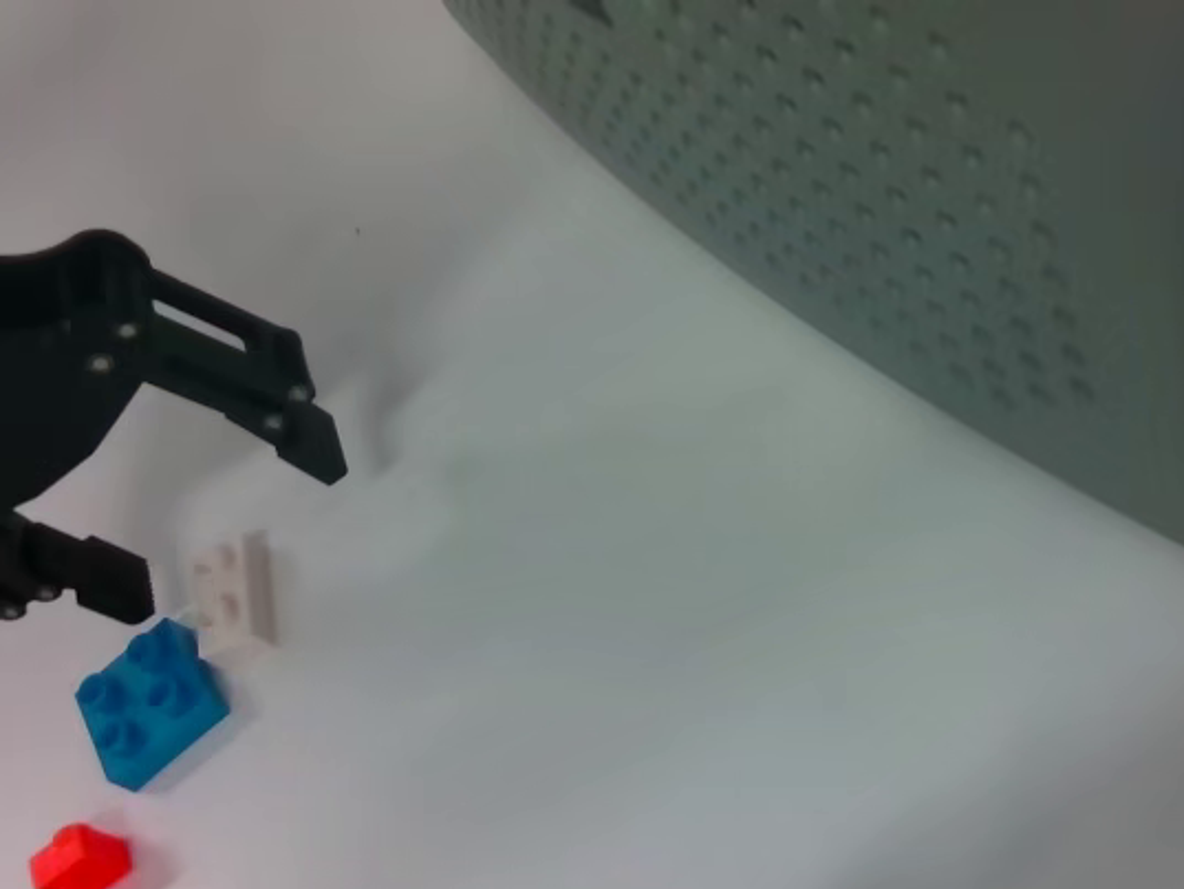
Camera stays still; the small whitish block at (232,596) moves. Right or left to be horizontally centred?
right
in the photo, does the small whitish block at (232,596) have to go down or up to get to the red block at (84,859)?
down
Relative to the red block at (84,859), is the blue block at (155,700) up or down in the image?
up
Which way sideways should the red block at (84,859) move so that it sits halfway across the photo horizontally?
right
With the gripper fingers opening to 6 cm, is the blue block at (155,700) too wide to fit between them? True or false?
false
